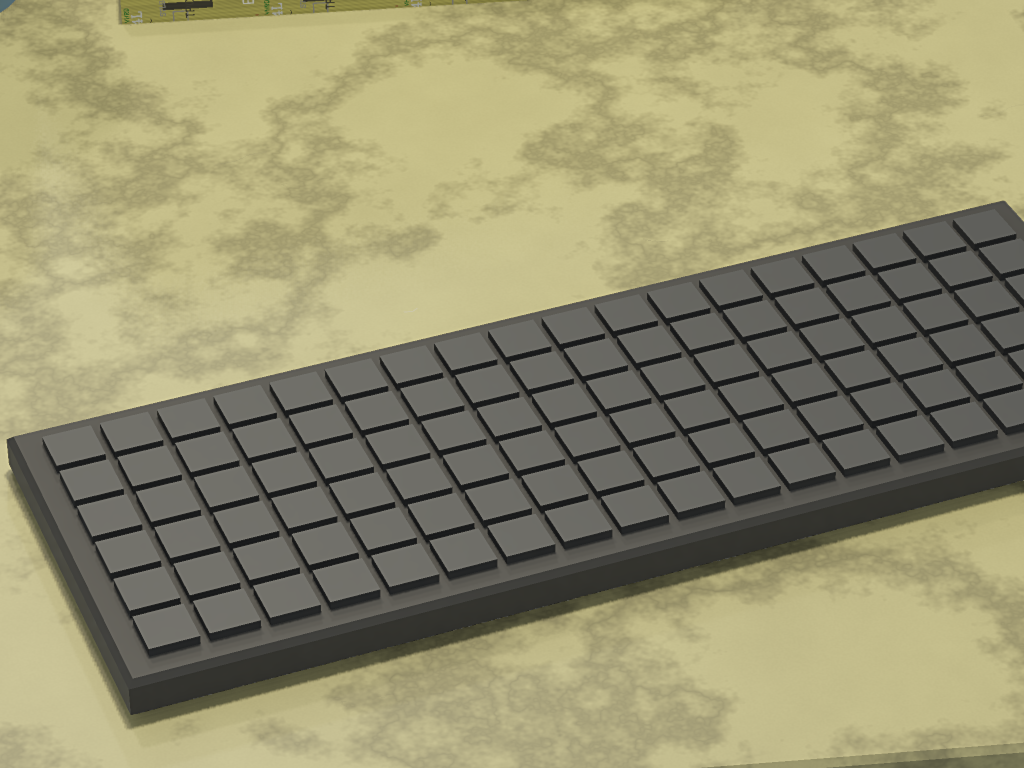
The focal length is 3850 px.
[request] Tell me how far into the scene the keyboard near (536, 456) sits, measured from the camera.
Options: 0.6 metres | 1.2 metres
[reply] 1.2 metres
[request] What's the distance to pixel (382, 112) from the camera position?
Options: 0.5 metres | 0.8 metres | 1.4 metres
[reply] 1.4 metres
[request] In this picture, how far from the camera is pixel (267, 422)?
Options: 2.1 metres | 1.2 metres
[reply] 1.2 metres
